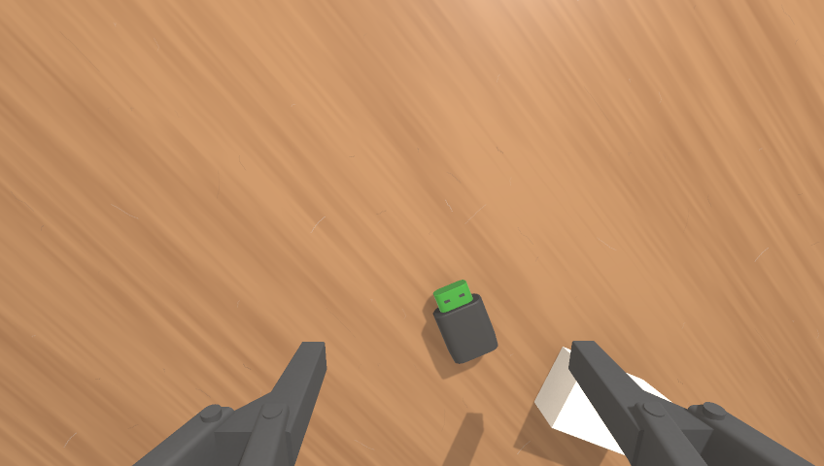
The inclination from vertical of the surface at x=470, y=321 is 90 degrees.
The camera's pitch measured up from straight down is 10 degrees.
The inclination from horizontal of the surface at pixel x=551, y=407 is 90 degrees.
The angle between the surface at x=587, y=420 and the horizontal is 0 degrees.
